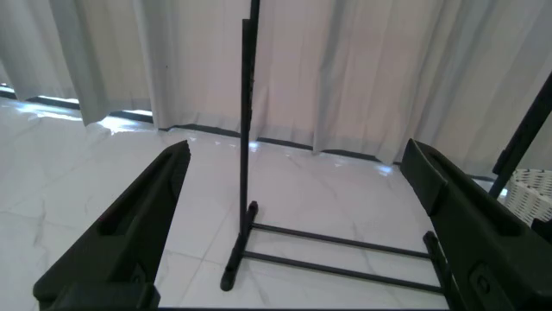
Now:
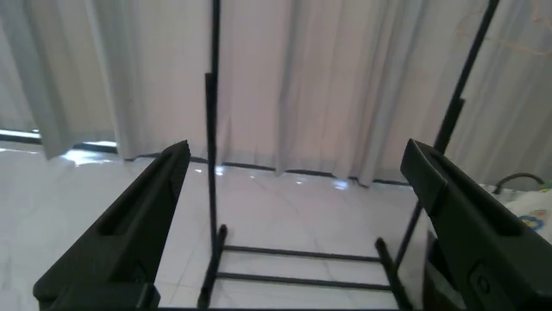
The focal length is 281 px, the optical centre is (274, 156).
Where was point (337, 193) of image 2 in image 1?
[381, 179]
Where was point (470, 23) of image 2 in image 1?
out of view
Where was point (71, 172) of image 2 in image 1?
[105, 140]
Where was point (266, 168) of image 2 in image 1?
[302, 146]
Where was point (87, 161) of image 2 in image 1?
[122, 129]
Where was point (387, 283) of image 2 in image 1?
[438, 284]
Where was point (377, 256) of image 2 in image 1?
[426, 251]
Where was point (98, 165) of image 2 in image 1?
[133, 134]
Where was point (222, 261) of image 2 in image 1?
[250, 239]
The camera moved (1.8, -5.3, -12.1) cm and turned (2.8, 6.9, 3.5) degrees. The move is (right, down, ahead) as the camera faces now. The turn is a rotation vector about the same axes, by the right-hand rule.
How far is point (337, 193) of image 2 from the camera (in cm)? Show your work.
Match in image 1: (381, 179)
Lens distortion: small
Corrected for the turn = (381, 179) rotated by (-2.8, -6.9, -3.5) degrees = (346, 186)
Parallax in x = 346 - 337 = 9 px, too small to triangulate
Depth by eye: about 164.8 cm
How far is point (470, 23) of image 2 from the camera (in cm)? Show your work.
Match in image 1: out of view, so can't triangulate
Depth by eye: about 141.7 cm
